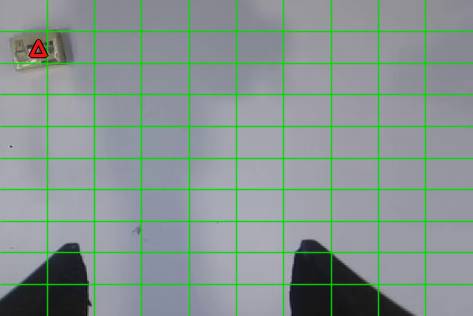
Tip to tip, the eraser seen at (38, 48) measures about 3.4 centimetres.
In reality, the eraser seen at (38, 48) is 2.3 centimetres wide.
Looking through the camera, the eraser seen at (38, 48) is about 28.8 centimetres away.
